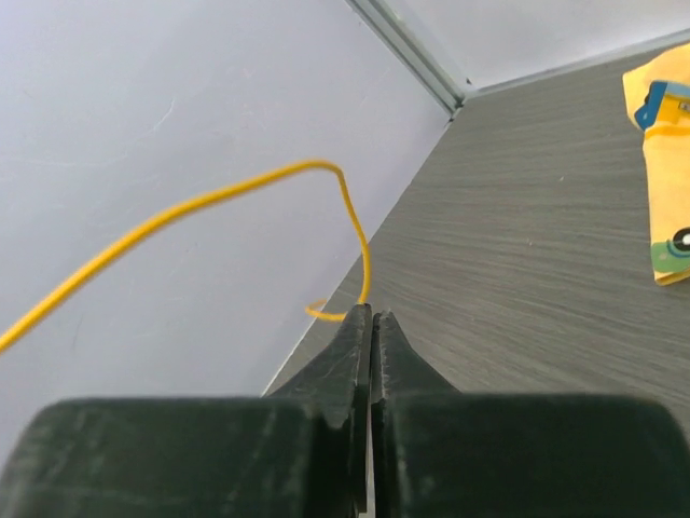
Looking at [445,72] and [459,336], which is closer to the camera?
[459,336]

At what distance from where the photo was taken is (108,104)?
0.588 metres

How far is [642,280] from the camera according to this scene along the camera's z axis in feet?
0.952

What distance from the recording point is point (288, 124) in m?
0.671

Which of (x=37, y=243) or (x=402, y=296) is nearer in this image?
(x=402, y=296)

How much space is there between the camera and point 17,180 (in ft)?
1.855

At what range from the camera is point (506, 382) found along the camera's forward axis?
0.329m

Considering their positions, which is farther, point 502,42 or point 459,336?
point 502,42

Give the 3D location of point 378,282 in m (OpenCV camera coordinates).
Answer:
(0.042, 0.028, 0.561)

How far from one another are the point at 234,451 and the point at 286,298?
2.221ft

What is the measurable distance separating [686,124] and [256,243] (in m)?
0.523

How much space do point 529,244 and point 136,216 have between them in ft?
1.582

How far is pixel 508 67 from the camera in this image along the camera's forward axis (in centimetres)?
62.1

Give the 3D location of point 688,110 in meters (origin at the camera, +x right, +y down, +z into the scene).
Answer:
(0.253, -0.109, 0.323)

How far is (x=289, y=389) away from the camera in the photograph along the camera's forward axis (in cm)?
8.6

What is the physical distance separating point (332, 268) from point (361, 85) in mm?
278

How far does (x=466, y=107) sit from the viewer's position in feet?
2.193

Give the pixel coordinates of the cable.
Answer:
(199, 203)
